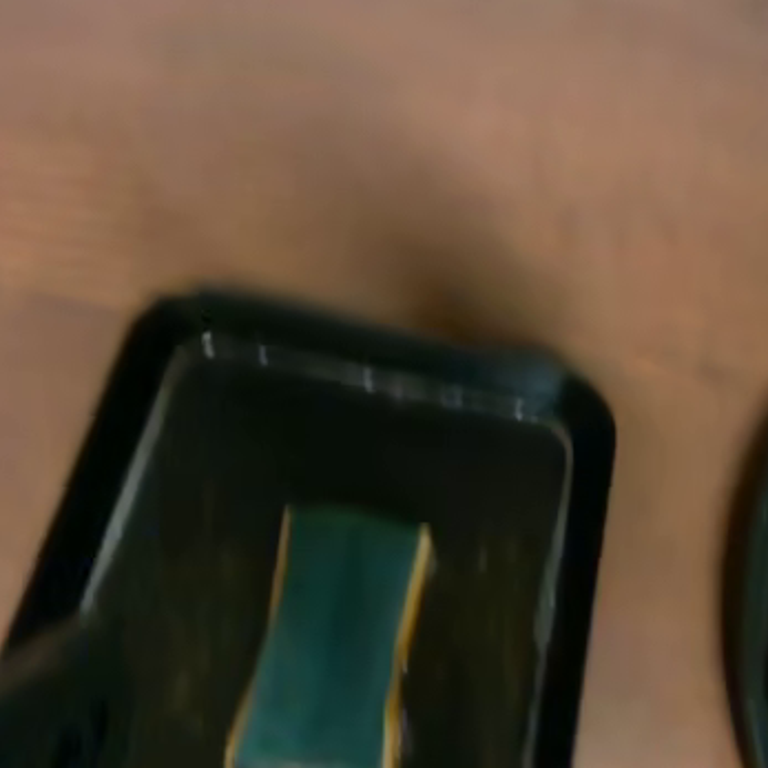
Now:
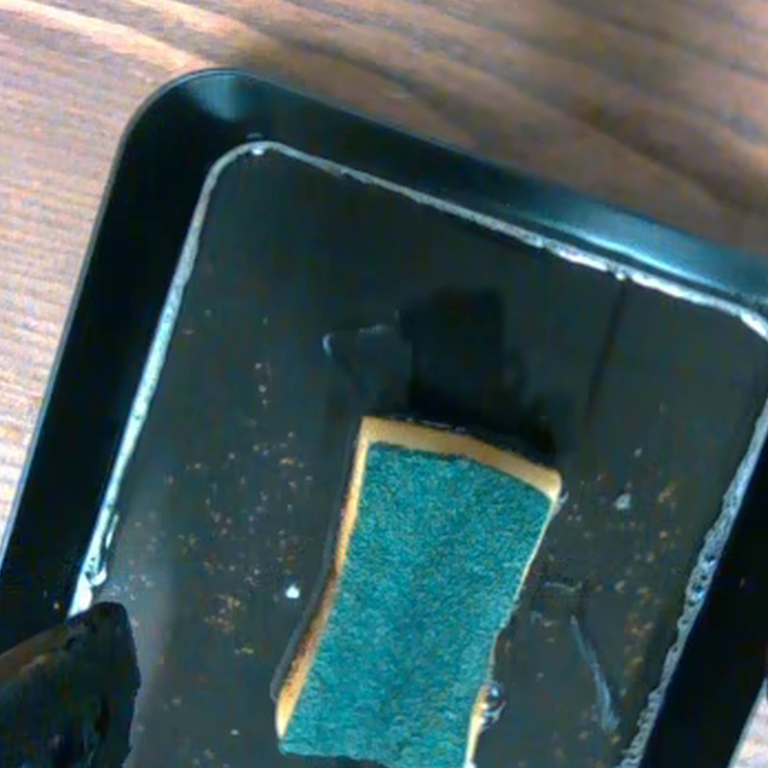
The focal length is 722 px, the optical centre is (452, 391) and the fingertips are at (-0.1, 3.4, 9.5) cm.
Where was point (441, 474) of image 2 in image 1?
[342, 535]
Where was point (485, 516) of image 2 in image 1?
[377, 559]
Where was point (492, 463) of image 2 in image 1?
[378, 524]
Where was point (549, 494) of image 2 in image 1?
[422, 540]
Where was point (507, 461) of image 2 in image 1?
[389, 524]
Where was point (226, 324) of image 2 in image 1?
[183, 463]
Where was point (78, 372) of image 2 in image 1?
[74, 504]
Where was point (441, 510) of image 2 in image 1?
[345, 559]
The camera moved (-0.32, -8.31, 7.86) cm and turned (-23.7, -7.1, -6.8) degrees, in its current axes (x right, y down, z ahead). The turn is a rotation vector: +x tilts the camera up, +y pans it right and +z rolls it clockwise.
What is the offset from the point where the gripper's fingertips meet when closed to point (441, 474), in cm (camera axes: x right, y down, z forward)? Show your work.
In image 1: (342, 535)
Lens distortion: small
Without the rotation = (342, 535) rotated by (23.7, 7.1, 6.8) degrees = (435, 224)
Shift in y = 224 - 474 = -250 px
Pixels from centre = 224 - 391 = -167 px
Depth = (focal length * move down - pixels from centre * move ahead) / shift = (722 * (-8.31) - (-167) * 7.86) / (-250) = (-5999.82 - (-1312.62)) / (-250) = -4687.2 / (-250) = 18.7 cm
Right of the camera = (x - centre x) * depth / focal length = (441 - 452) * 18.7 / 722 = -0.3 cm
Down from the camera = (y - centre y) * depth / focal length = (474 - 391) * 18.7 / 722 = 2.1 cm
Offset = (right, down, depth) - fingertips = (-0.3, 2.1, 18.7) - (-0.1, 3.4, 9.5) = (-0.2, -1.3, 9.2) cm
If I closed now, would that point be between the fingertips? no
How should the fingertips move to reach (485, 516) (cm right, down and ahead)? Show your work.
In image 1: (377, 559)
Lens distortion: small
Without the rotation = (377, 559) rotated by (23.7, 7.1, 6.8) degrees = (467, 251)
Shift in y = 251 - 516 = -265 px
Pixels from centre = 251 - 391 = -140 px
Depth = (focal length * move down - pixels from centre * move ahead) / shift = (722 * (-8.31) - (-140) * 7.86) / (-265) = (-5999.82 - (-1100.4)) / (-265) = -4899.42 / (-265) = 18.5 cm
Right of the camera = (x - centre x) * depth / focal length = (485 - 452) * 18.5 / 722 = 0.8 cm
Down from the camera = (y - centre y) * depth / focal length = (516 - 391) * 18.5 / 722 = 3.2 cm
Offset = (right, down, depth) - fingertips = (0.8, 3.2, 18.5) - (-0.1, 3.4, 9.5) = (0.9, -0.2, 9.0) cm
If I closed now, would that point be between the fingertips? no
